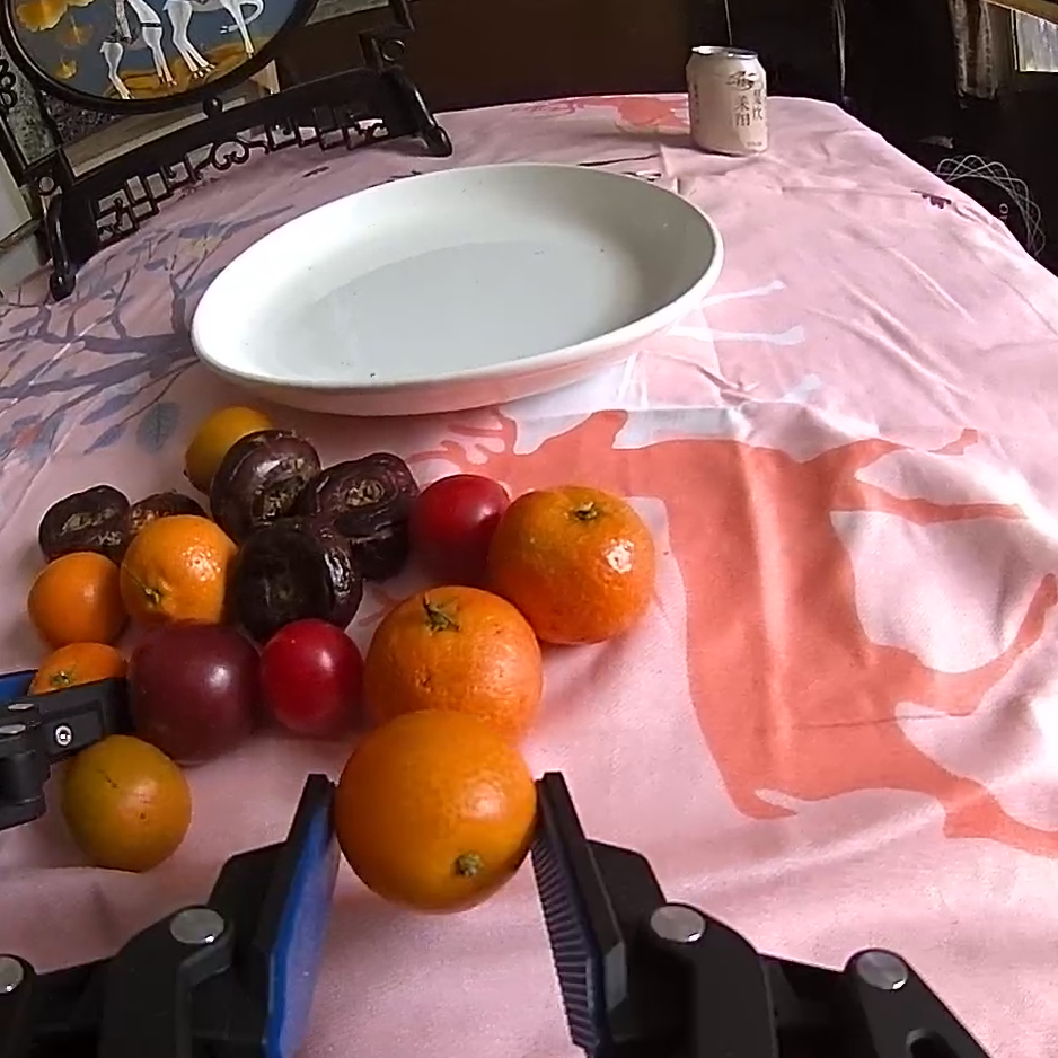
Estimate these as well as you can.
Where along the depth axis is the pink tablecloth @ (955, 390), counting from the camera?
[A] 5 inches [B] 9 inches

[B]

So how far is the drink can @ (726, 100) from the pink tablecloth @ (955, 390)?
[A] 14 inches [B] 27 inches

[A]

What is the distance between the camera and the orange @ (433, 809)?
[A] 7 inches [B] 4 inches [C] 2 inches [D] 11 inches

[B]

